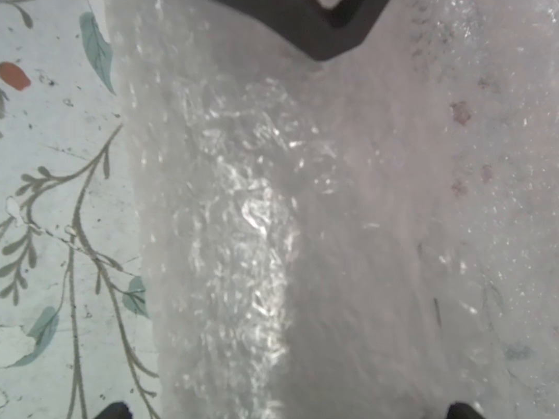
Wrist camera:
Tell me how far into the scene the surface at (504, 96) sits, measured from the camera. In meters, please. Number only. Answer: 0.238
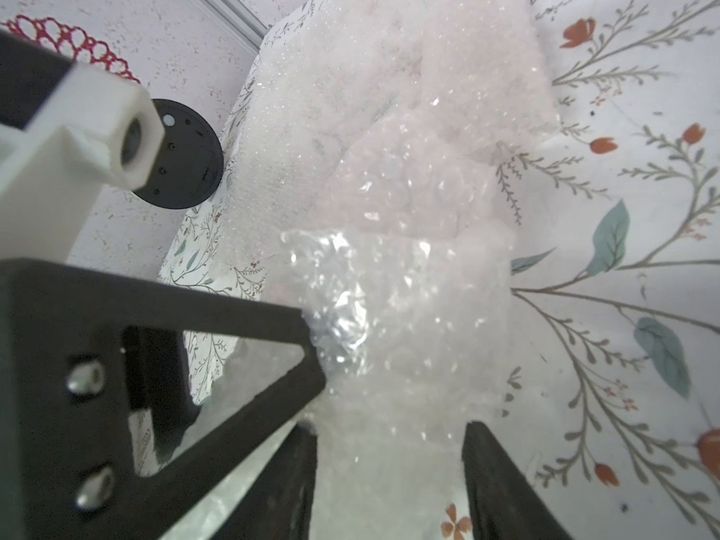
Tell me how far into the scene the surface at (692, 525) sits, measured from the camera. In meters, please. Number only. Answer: 0.083
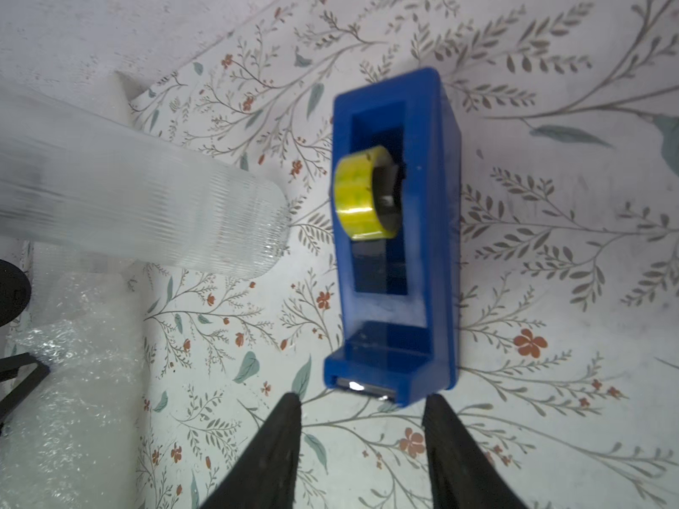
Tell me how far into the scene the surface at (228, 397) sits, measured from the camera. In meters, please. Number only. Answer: 0.267
